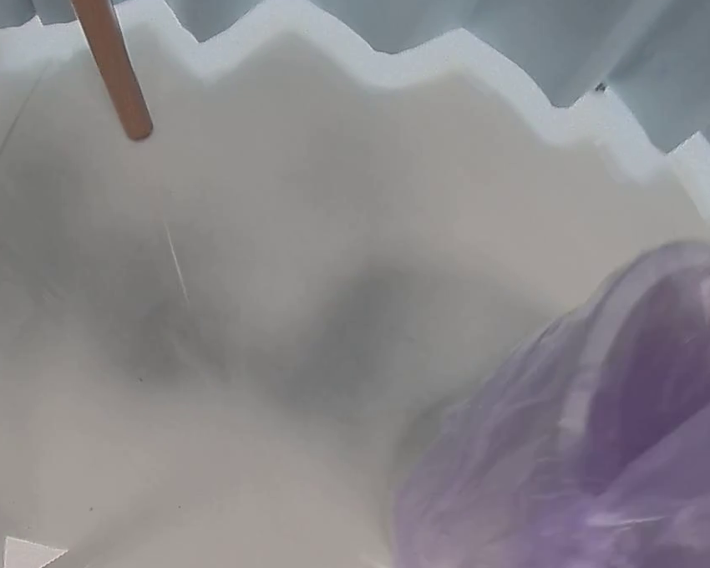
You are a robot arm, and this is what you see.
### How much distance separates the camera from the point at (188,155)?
40.1 cm

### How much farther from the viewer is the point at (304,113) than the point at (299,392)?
11.5 cm

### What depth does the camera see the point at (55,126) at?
38.9 cm

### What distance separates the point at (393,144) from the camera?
45.2 cm

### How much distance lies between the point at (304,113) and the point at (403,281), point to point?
20.4 cm

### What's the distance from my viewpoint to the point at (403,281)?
39.0 cm

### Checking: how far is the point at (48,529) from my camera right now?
24.6 cm

